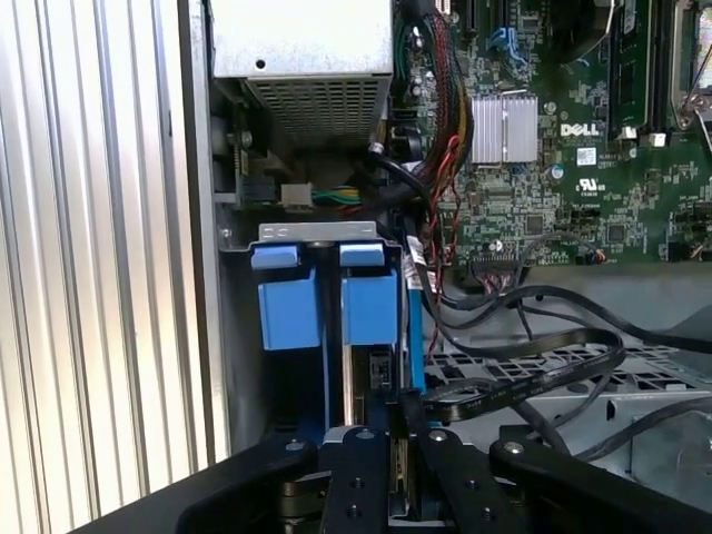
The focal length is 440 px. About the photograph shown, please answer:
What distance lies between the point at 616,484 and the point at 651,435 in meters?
0.176

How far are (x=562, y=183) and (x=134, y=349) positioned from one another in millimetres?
328

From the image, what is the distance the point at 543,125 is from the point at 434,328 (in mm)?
158

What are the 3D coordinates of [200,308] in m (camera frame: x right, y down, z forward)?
(-0.056, 0.013, 0.161)

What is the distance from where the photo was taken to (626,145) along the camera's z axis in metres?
0.299

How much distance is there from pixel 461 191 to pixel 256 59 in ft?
0.604

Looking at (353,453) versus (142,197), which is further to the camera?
(142,197)

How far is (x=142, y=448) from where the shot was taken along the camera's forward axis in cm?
32.9

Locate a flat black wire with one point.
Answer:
[503, 391]

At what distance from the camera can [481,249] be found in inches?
11.99

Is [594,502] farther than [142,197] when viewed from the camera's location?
No

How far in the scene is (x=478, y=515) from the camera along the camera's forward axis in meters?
0.072

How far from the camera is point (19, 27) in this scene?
30.1cm

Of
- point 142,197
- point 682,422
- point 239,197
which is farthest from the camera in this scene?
point 142,197

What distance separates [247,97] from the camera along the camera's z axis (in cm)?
17.4

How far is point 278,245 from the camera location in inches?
6.61

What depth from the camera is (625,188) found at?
30.4cm

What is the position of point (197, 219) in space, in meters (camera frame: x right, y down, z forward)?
(-0.057, -0.019, 0.158)
